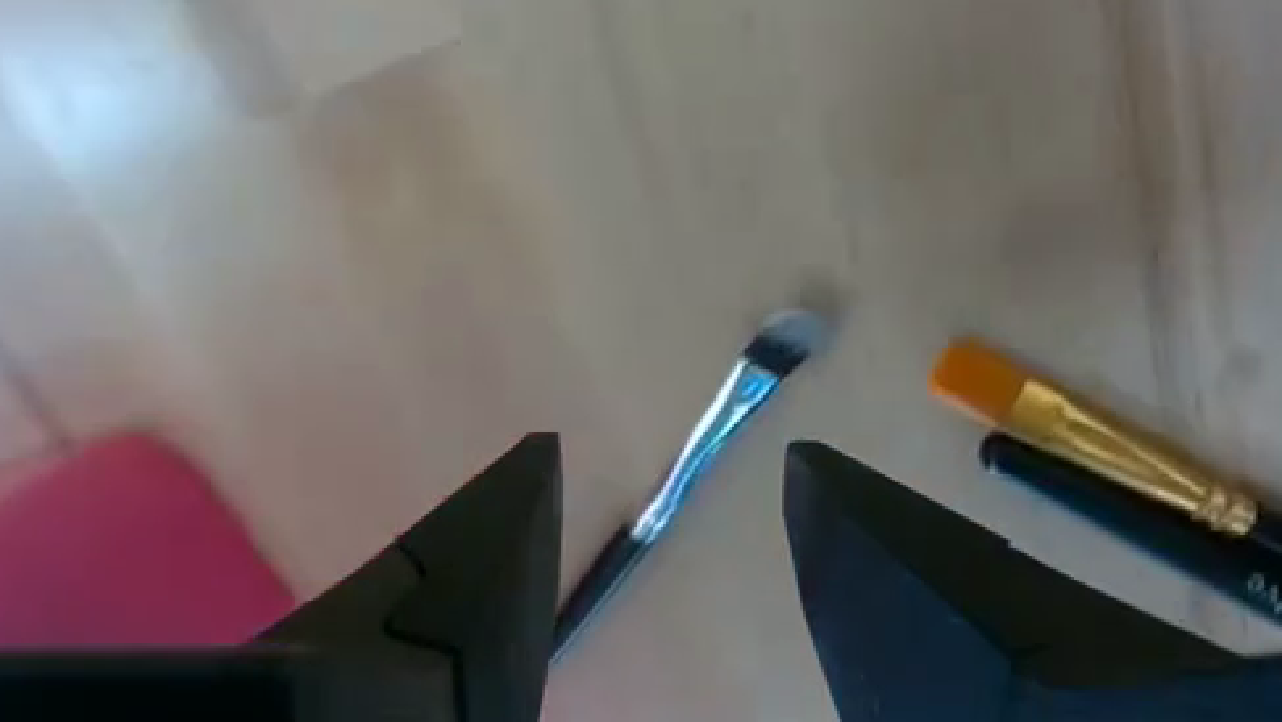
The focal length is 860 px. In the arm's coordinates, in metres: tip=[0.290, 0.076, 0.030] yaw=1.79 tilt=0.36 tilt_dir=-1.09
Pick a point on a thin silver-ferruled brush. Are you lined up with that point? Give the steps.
Thin silver-ferruled brush: at (704, 446)
Where the gripper would land: (719, 383)
Error right in the picture ≈ -0.002 m
Error up in the picture ≈ -0.012 m
Picture right, in the arm's axes = (cos(yaw), sin(yaw)) = (cos(1.79), sin(1.79)) = (-0.217, 0.976)
Picture up, in the arm's axes = (-sin(yaw), cos(yaw)) = (-0.976, -0.217)
Move = error right · picture right + error up · picture up = -0.002 · (-0.217, 0.976) + (-0.012) · (-0.976, -0.217) = (0.012, 0.001) m
New position = tip + move = (0.290, 0.076) + (0.012, 0.001) = (0.302, 0.077) m
Distance to move = √(0.012² + 0.001²) = 0.012 m
Lined up (within 0.02 m)? 0.012 < 0.02, so yes
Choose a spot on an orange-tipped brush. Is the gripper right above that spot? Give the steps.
Orange-tipped brush: at (1091, 462)
Where the gripper would land: (719, 383)
Error right in the picture ≈ 0.052 m
Error up in the picture ≈ -0.003 m
Picture right, in the arm's axes = (cos(yaw), sin(yaw)) = (cos(1.79), sin(1.79)) = (-0.217, 0.976)
Picture up, in the arm's axes = (-sin(yaw), cos(yaw)) = (-0.976, -0.217)
Move = error right · picture right + error up · picture up = 0.052 · (-0.217, 0.976) + (-0.003) · (-0.976, -0.217) = (-0.008, 0.051) m
New position = tip + move = (0.290, 0.076) + (-0.008, 0.051) = (0.282, 0.127) m
Distance to move = √((-0.008)² + 0.051²) = 0.052 m
Lined up (within 0.02 m)? 0.052 ≥ 0.02, so no
